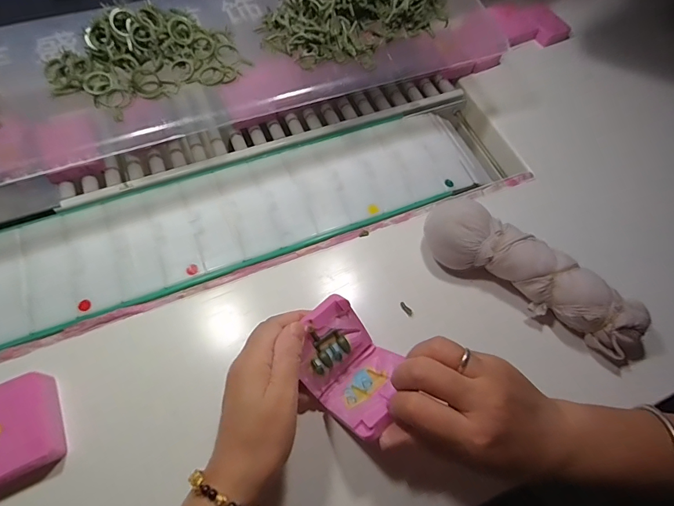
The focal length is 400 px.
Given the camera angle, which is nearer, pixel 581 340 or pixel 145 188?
pixel 581 340

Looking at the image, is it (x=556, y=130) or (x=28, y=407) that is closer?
(x=28, y=407)

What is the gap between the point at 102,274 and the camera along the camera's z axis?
37.0cm

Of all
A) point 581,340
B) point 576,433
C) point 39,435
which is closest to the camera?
point 576,433

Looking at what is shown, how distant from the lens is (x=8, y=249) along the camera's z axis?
1.220 ft

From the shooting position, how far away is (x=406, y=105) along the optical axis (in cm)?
49.2

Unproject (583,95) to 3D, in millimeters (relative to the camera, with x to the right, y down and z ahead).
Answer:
(392, -250, 630)

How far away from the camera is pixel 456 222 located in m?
0.361

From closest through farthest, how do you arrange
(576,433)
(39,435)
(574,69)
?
(576,433)
(39,435)
(574,69)

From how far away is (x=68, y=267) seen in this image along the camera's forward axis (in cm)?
36.9

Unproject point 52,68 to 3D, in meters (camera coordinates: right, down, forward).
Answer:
(-0.244, -0.158, 0.340)

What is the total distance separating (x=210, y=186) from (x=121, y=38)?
146 mm

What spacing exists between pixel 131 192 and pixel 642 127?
726 millimetres

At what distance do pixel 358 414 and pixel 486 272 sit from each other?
0.190 meters

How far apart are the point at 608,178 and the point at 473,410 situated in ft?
2.201

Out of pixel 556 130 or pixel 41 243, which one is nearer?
pixel 41 243

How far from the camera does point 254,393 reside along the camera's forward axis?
0.265 meters

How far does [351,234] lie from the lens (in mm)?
411

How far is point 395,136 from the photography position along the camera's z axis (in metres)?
0.462

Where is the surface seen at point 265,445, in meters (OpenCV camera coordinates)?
(-0.044, 0.120, 0.247)

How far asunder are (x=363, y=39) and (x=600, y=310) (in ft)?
1.074

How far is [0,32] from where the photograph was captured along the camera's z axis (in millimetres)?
361

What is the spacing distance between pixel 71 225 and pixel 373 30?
1.155ft
